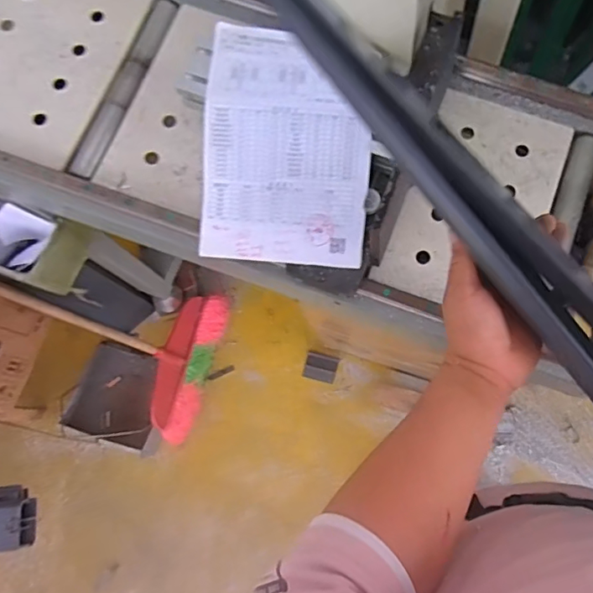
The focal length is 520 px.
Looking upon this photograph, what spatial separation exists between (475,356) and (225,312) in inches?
45.49

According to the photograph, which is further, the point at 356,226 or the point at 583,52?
the point at 583,52

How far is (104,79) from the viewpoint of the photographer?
2.728 feet

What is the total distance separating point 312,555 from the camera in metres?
0.333

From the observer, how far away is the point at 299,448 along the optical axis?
1455 mm

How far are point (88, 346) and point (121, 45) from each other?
1042 millimetres

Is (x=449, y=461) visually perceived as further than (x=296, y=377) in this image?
No

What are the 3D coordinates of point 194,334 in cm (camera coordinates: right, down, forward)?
(-25.7, 11.0, 145.2)

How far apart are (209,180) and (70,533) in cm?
116.6

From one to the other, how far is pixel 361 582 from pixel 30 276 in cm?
81.7

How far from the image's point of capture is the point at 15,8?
0.874m

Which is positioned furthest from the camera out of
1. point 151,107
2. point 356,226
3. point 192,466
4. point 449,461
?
point 192,466

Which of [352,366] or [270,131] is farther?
[352,366]

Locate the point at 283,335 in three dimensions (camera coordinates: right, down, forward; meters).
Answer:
(-0.025, 0.117, 1.489)

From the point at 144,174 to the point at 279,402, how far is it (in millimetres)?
851

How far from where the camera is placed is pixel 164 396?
1375mm

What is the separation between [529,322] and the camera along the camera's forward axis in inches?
15.12

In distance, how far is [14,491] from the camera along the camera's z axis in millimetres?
950

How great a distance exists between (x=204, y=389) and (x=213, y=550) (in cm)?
43.8

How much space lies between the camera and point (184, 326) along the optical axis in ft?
4.723

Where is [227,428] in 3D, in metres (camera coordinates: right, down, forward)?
(-0.177, 0.373, 1.475)

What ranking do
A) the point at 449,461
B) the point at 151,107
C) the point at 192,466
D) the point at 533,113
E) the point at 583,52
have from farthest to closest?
the point at 192,466 → the point at 583,52 → the point at 151,107 → the point at 533,113 → the point at 449,461

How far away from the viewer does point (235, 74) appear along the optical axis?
698mm
